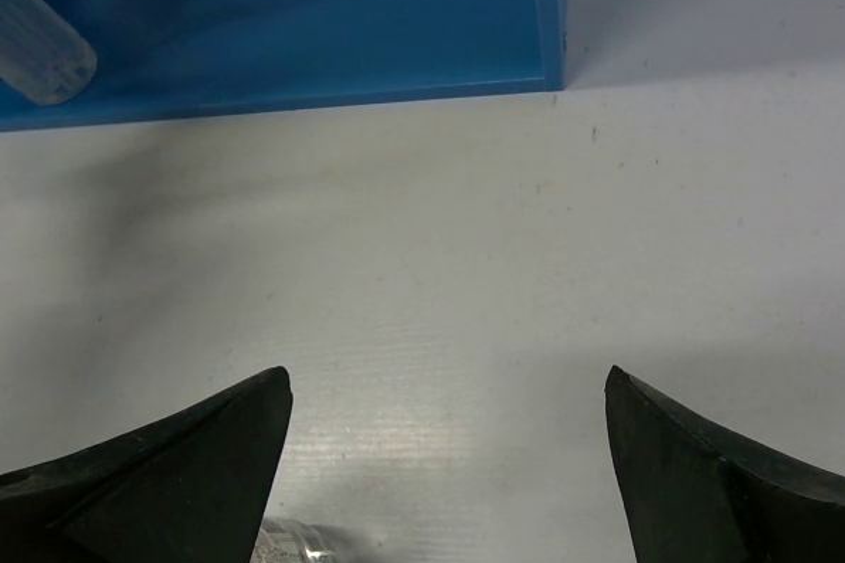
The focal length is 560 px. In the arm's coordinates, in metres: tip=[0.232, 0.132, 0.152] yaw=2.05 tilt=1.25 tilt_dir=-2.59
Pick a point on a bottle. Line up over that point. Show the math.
Bottle: pixel (48, 63)
Spot straight below the gripper: (521, 454)
Error right in the image ~ -0.334 m
Error up in the image ~ 0.286 m
Image right, in the arm's axes = (cos(yaw), sin(yaw)) = (cos(2.05), sin(2.05)) = (-0.461, 0.887)
Image up, in the arm's axes = (-sin(yaw), cos(yaw)) = (-0.887, -0.461)
Move = error right * image right + error up * image up = -0.334 * (-0.461, 0.887) + 0.286 * (-0.887, -0.461) = (-0.100, -0.428) m
Goal = tip + move = (0.232, 0.132) + (-0.100, -0.428) = (0.132, -0.296) m
Distance to move = sqrt((-0.100)**2 + (-0.428)**2) = 0.440 m
Lined up to begin with (within 0.02 m)? 0.440 >= 0.02, so no
